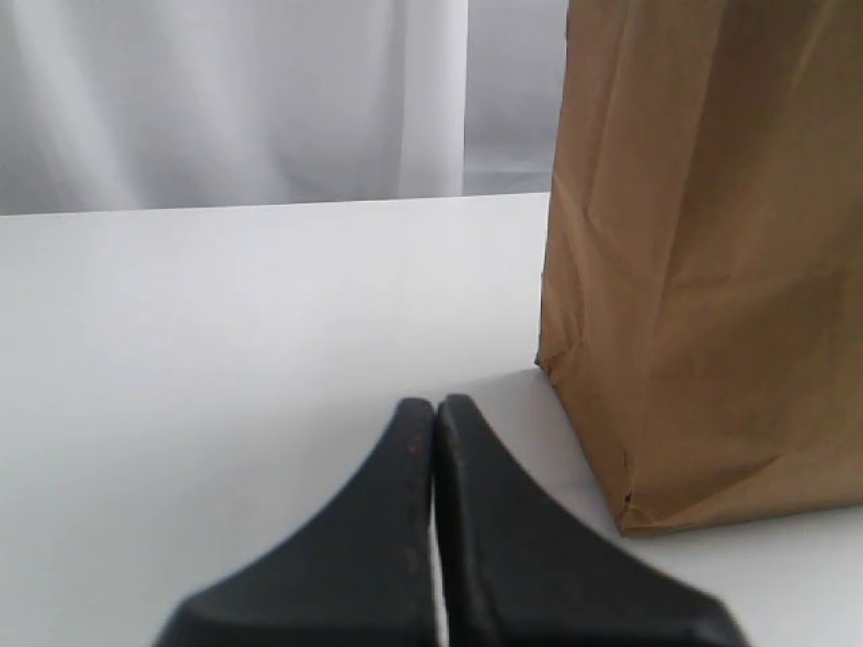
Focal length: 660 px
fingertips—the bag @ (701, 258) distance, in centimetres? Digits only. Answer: 16.4
